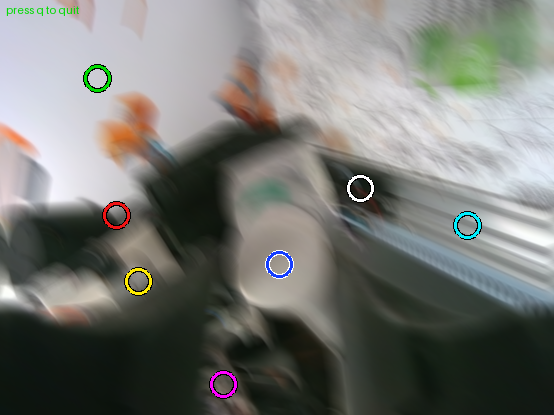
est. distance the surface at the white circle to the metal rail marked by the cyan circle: 178 mm
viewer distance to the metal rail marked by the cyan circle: 411 mm
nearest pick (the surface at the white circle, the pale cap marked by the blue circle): the pale cap marked by the blue circle
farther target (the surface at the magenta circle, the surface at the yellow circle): the surface at the magenta circle
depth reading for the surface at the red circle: 288 mm
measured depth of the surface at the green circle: 633 mm
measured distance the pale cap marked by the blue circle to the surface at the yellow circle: 86 mm
